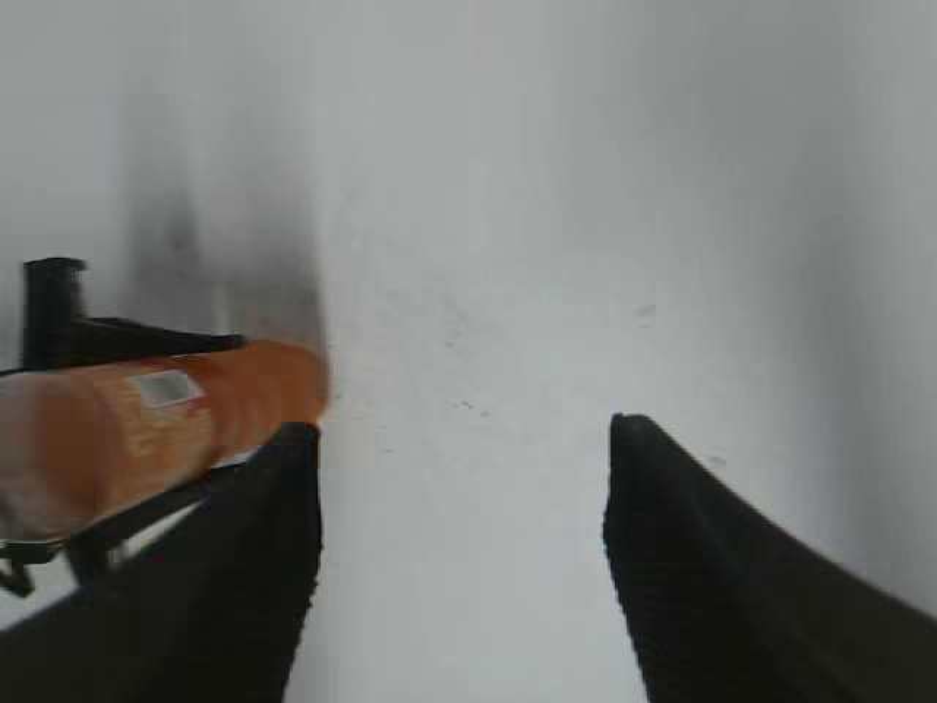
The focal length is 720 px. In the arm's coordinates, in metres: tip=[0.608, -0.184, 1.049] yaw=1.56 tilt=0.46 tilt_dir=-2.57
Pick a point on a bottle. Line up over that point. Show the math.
Bottle: pixel (163, 419)
Where the gripper would land: (588, 350)
Gap right in the image ≈ -0.159 m
Gap up in the image ≈ -0.021 m
Image right, in the arm's axes = (cos(yaw), sin(yaw)) = (cos(1.56), sin(1.56)) = (0.011, 1.000)
Image up, in the arm's axes = (-sin(yaw), cos(yaw)) = (-1.000, 0.011)
Move = gap right · image right + gap up · image up = -0.159 · (0.011, 1.000) + (-0.021) · (-1.000, 0.011) = (0.019, -0.159) m
Goal = tip + move = (0.608, -0.184) + (0.019, -0.159) = (0.627, -0.343) m
Length of the move = √(0.019² + (-0.159)²) = 0.160 m
Lined up already (within 0.02 m)? 0.160 ≥ 0.02, so no
